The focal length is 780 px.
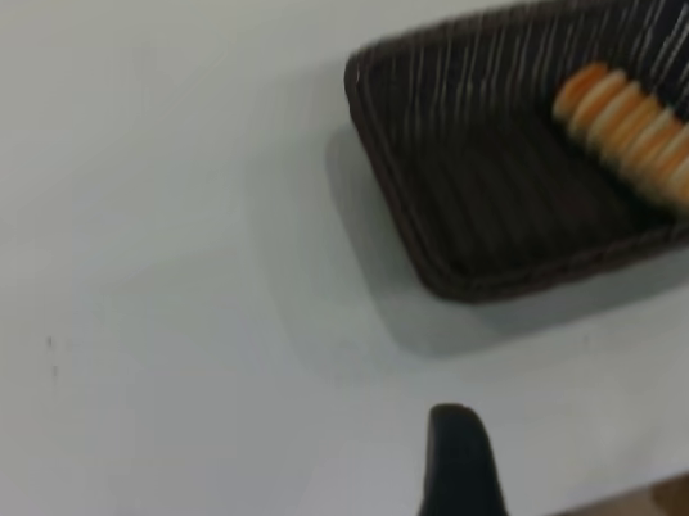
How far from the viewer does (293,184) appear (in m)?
0.605

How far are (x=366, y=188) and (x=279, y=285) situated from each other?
10.6cm

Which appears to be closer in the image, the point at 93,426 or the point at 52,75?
the point at 93,426

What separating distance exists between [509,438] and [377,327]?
0.116 meters

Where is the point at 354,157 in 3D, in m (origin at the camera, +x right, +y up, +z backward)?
(0.007, 0.079, -0.619)

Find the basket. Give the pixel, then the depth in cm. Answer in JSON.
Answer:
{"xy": [473, 145], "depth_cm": 61.3}

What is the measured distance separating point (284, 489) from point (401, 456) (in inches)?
3.11

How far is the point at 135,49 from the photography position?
655 mm

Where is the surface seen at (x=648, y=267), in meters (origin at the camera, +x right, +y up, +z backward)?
(0.223, -0.007, -0.588)

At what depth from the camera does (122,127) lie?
2.033ft

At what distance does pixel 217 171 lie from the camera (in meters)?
0.607

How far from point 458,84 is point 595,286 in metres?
0.179

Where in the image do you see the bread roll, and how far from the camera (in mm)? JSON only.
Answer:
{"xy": [643, 136], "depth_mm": 572}

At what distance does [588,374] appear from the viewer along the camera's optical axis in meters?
0.547

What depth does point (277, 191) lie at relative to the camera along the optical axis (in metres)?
0.601

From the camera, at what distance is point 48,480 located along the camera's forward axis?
497 mm

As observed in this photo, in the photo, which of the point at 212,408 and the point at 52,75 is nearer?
the point at 212,408

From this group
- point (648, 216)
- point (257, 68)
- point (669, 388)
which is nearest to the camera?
point (669, 388)

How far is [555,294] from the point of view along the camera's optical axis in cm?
57.4
